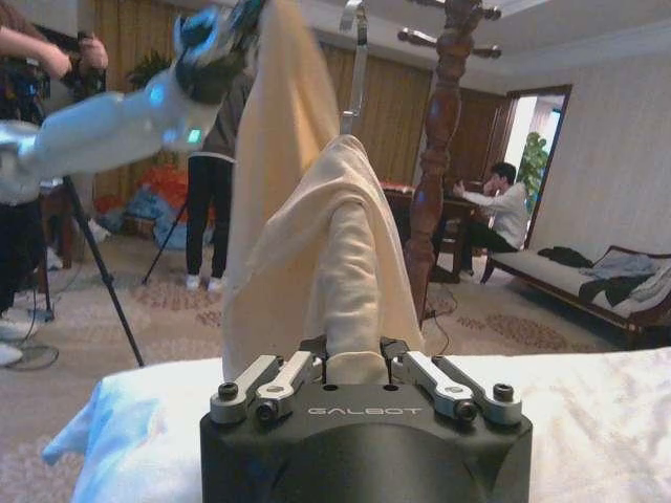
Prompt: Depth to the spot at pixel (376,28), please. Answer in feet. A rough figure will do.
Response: 14

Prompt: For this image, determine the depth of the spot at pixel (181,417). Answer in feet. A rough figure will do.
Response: 2

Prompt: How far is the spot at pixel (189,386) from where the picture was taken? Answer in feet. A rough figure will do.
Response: 2

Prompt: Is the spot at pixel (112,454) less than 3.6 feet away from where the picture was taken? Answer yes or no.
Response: Yes

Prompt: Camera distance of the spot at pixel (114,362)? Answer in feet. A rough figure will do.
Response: 6

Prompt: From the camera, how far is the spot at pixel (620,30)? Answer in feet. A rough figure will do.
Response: 12

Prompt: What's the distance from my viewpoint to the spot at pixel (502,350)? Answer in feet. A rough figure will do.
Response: 9

